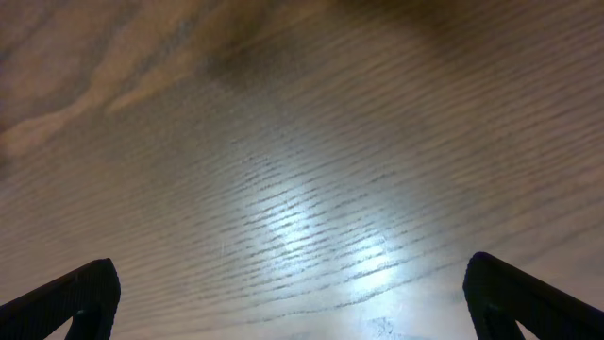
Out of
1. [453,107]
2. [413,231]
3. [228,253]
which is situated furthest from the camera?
[228,253]

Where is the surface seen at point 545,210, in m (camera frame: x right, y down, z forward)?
(0.127, 0.021, 0.156)

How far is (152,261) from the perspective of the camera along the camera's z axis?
0.681 ft

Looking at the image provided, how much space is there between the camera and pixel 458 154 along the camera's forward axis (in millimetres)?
153

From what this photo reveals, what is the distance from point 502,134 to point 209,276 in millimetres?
190

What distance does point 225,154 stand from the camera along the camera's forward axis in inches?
6.77

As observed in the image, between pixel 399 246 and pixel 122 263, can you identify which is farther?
pixel 122 263

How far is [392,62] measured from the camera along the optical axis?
143 mm

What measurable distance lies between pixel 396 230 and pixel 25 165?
9.29 inches

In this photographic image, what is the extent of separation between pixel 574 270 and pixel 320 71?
174mm

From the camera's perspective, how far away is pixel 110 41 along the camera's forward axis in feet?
0.520

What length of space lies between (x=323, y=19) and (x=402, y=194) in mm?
97

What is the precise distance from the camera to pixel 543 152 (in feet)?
0.482

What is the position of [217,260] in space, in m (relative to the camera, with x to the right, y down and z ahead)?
(-0.053, 0.060, 0.199)

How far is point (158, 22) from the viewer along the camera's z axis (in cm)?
15.2

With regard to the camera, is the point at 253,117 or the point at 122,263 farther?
the point at 122,263

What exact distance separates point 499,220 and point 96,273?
7.09 inches

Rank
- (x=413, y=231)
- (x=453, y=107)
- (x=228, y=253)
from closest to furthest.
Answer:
(x=453, y=107) < (x=413, y=231) < (x=228, y=253)

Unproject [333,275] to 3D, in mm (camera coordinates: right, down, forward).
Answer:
(21, 66, 190)

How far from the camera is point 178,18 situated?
0.491ft

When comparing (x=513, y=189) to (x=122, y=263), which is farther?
(x=122, y=263)

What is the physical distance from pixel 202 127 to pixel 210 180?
3.2 centimetres

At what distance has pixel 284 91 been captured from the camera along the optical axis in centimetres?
15.5
